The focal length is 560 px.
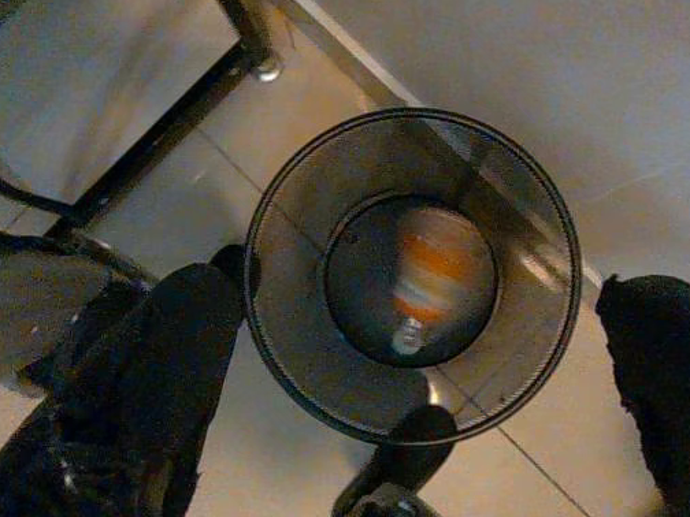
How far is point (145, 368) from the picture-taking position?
0.072 meters

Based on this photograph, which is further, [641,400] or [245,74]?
[245,74]

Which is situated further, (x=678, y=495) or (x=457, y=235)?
(x=457, y=235)

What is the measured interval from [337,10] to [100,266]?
13.75 inches

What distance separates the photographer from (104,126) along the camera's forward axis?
68.1cm

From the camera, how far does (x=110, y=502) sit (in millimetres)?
63

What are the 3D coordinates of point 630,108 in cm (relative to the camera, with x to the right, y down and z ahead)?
(16.3, -8.6, 30.5)

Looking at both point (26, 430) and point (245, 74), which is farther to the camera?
point (245, 74)

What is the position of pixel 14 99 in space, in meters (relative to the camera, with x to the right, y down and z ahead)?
(-0.404, -0.196, 0.701)

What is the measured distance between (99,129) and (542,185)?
20.91 inches

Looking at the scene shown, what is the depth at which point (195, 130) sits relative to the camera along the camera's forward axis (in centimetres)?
68.1

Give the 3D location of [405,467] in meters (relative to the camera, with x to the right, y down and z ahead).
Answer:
(0.068, 0.232, 0.616)

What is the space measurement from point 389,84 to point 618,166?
0.287m

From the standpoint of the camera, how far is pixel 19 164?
0.698 m

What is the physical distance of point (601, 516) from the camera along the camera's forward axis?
599mm

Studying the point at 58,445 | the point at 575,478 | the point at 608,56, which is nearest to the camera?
the point at 58,445

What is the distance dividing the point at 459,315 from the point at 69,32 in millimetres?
583

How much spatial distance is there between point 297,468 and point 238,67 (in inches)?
18.82

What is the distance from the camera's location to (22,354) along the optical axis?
307 millimetres

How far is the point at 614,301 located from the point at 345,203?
54.8cm

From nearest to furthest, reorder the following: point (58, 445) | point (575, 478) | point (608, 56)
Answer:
point (58, 445), point (608, 56), point (575, 478)

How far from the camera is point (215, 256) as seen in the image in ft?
2.238

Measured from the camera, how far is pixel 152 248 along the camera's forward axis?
0.693m
